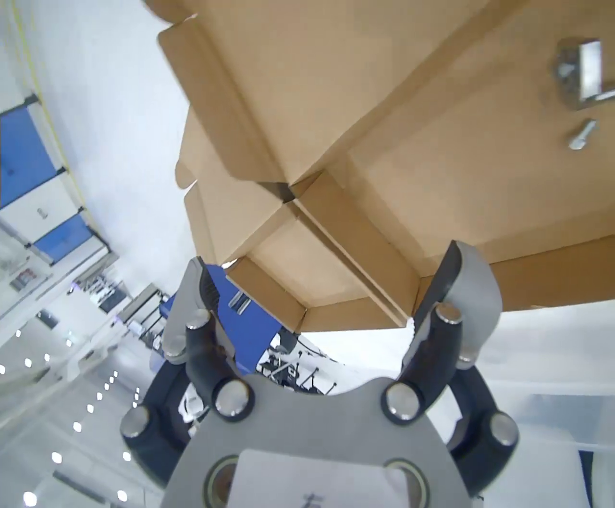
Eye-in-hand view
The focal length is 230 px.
Is it the spot at (x=332, y=106) or the spot at (x=149, y=224) that's closer to the camera?

spot at (x=332, y=106)

Looking at this photo, what's the depth of the spot at (x=540, y=307) in mm? Roughly is fine. Digits only.

196

Which is nearest the camera out of the spot at (x=92, y=130) and the spot at (x=410, y=102)?

spot at (x=410, y=102)

